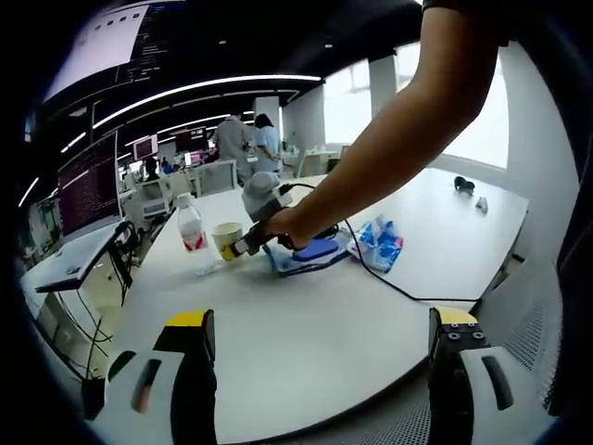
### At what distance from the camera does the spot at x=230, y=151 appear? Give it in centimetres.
247.6 cm.

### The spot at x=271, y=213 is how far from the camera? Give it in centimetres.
32.4 cm.

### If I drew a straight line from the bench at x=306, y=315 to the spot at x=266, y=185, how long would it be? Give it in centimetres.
21.5 cm.

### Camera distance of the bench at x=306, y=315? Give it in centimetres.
28.4 cm.

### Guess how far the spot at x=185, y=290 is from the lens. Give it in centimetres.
32.6 cm.

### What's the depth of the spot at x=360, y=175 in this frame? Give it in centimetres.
23.5 cm.

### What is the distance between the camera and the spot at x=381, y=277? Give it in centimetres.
35.3 cm.

